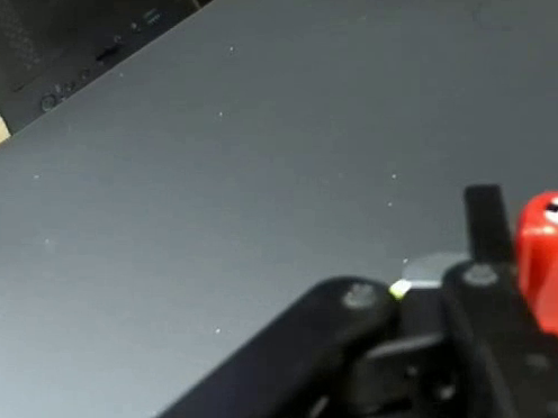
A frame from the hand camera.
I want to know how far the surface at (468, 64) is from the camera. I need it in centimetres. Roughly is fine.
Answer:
31 centimetres
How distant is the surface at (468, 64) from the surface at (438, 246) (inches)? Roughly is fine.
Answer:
3 inches
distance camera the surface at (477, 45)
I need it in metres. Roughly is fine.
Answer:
0.31 metres
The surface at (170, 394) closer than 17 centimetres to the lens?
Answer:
no
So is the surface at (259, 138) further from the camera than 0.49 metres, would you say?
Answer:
no
